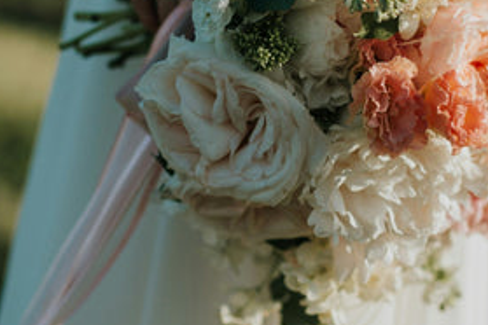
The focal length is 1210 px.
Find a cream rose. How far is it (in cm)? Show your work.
Pixel: (228, 128)
Opposite edges: (147, 72), (301, 182)
Size in pixels = sqrt((301 - 147)^2 + (182 - 72)^2) = 189 px
Physical size: about 11.2 cm
Depth = focal length * physical size / size in pixels = 1210 * 11.2 / 189 = 71.7 cm
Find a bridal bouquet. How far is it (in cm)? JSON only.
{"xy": [362, 69], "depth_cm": 73.6}
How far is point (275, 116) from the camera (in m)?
0.708
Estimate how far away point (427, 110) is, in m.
0.707
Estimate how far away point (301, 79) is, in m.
0.736
